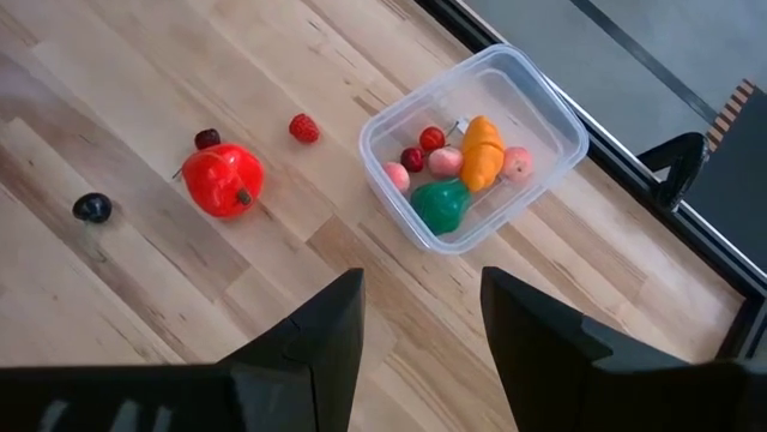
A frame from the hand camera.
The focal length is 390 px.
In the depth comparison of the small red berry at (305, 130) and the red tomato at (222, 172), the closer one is the red tomato.
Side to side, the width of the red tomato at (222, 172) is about 0.057 metres.
